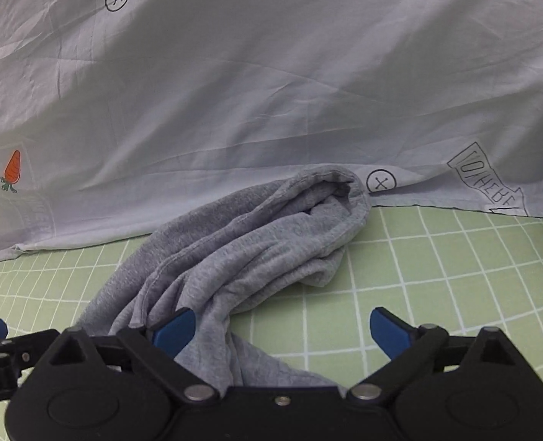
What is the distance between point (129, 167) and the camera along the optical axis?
0.923 ft

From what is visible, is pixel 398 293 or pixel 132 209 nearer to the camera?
pixel 398 293

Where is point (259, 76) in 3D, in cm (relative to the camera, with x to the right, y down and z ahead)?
(-1.1, -12.1, 21.9)

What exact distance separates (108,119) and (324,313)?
10.50 inches

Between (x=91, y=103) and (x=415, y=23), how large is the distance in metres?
0.290

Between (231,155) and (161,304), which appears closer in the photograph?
(161,304)

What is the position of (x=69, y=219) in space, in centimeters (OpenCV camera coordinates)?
(-27.6, -0.6, 31.9)

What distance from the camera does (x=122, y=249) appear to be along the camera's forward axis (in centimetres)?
28.6

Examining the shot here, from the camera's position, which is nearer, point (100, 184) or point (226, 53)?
point (226, 53)

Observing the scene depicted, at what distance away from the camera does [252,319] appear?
7.90 inches

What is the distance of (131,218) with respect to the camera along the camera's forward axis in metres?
0.305

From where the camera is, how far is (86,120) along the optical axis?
0.236 m

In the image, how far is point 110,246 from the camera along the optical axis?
11.59 inches

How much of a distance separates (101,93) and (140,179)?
0.350ft

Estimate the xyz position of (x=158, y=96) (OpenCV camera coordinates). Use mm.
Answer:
(-105, -115, 231)

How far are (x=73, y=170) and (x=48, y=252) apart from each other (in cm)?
14.1

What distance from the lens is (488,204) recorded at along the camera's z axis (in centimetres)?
23.0

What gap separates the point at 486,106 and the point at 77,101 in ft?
1.232

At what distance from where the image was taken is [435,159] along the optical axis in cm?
23.4

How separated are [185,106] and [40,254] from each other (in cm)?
31.3

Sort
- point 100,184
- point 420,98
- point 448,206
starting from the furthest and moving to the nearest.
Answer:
1. point 100,184
2. point 448,206
3. point 420,98

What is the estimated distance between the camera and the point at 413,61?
0.581 feet

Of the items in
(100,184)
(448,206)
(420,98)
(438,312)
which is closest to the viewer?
(438,312)
